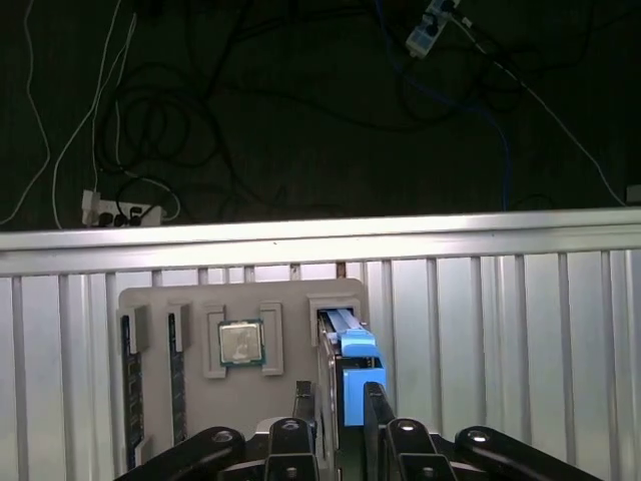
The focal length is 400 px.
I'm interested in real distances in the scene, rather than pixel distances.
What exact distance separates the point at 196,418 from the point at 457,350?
23.2cm

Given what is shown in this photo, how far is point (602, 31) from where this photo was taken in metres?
1.210

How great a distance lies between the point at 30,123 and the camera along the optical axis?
116.2 centimetres

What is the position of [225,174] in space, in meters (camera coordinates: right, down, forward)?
(-0.279, -0.209, 1.167)

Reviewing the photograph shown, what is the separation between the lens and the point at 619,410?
0.353 meters

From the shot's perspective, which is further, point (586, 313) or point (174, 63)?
point (174, 63)

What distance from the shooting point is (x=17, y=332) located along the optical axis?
1.101 ft

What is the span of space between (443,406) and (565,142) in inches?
46.24

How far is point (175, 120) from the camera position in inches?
45.93

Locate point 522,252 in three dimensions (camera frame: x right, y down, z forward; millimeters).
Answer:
(180, 6, 351)

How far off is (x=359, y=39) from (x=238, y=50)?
0.360 m

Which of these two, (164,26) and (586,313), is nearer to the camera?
(586,313)

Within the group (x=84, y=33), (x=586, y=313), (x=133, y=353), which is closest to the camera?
(x=133, y=353)

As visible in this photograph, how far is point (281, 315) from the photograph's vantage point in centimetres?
33.0

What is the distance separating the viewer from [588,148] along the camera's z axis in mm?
1216

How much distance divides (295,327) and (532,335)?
8.31 inches

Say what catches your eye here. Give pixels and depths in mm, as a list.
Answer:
- power strip (121, 212): 1144 mm
- ribbed aluminium table (501, 332): 351 mm
- processor chip (241, 344): 323 mm
- grey holder (291, 302): 337 mm
- disk (351, 346): 186 mm

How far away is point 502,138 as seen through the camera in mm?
1203
